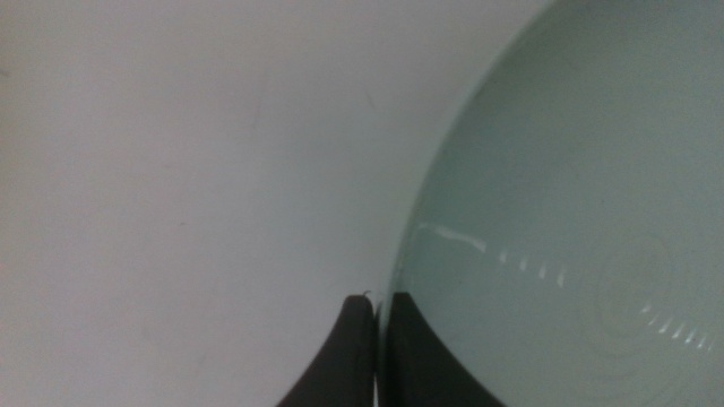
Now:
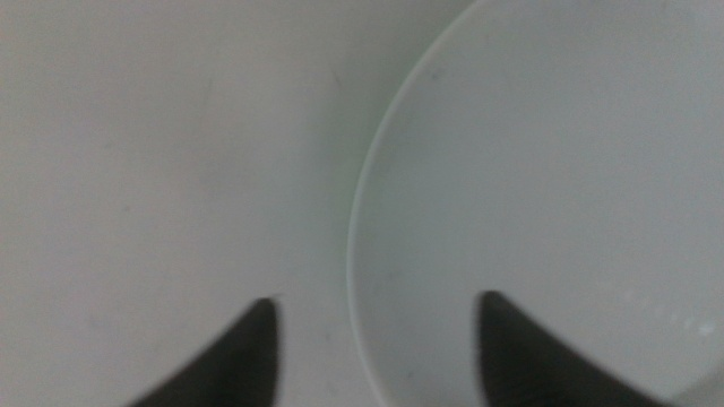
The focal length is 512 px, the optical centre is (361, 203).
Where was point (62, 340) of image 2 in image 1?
[134, 337]
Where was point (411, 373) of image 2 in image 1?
hidden
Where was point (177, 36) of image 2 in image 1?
[241, 65]
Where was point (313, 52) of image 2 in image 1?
[361, 77]
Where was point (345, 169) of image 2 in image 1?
[389, 182]
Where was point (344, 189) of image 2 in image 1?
[388, 201]
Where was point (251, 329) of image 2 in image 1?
on the gripper
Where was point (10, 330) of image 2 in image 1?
[89, 327]
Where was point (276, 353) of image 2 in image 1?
on the gripper
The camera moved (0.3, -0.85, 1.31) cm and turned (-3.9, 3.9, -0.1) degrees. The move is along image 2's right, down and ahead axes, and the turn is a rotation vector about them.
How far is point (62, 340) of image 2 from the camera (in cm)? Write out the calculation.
Match in image 1: (134, 337)
Lens distortion: small
Without the rotation = (134, 337) rotated by (3.9, -3.9, 0.1) degrees = (95, 304)
Parallax in y = 304 − 340 = -36 px
Pixels from centre = 304 − 203 = 101 px
Depth = (focal length × move down − pixels from centre × move ahead) / parallax = (512 × (-0.85) − 101 × 1.31) / (-36) = (-435.2 − 132.31) / (-36) = -567.51 / (-36) = 15.8 cm
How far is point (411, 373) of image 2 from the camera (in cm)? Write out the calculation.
Match in image 1: hidden, so can't triangulate
Depth ≈ 18.2 cm
